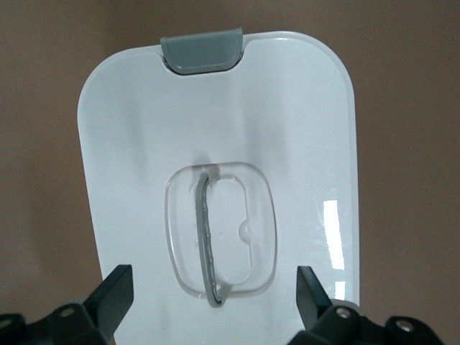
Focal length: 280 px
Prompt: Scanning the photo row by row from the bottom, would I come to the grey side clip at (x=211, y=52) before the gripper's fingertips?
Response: no

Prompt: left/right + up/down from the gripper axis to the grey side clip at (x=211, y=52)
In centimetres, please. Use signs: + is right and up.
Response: (-0.6, 15.3)

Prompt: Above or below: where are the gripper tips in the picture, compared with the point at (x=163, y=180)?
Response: below

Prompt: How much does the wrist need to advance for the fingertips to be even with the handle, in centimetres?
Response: 6.2

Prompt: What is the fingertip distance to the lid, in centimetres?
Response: 9.5

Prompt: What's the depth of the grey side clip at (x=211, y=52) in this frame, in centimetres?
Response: 21.5

